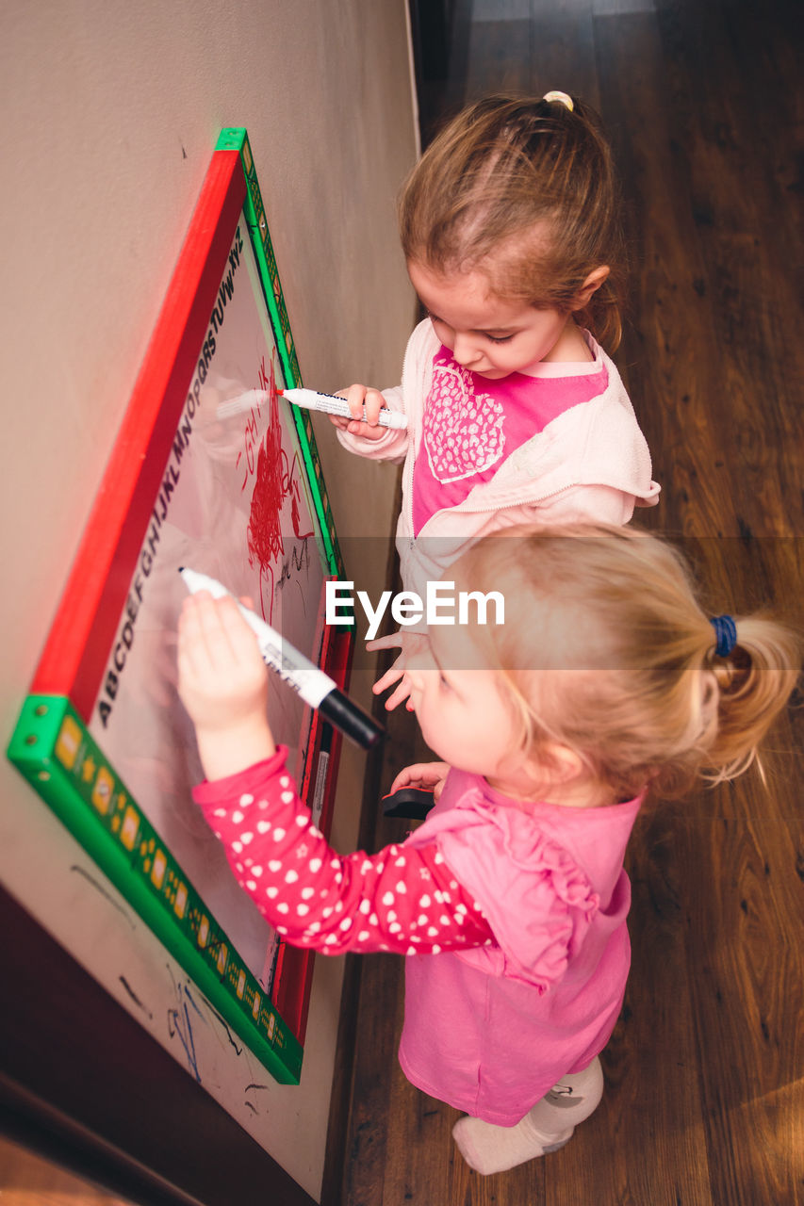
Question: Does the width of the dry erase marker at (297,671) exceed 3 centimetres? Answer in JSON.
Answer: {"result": false}

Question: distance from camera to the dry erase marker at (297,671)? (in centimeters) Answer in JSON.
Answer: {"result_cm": 63}

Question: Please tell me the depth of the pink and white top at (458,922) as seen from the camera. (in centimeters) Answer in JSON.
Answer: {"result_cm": 69}

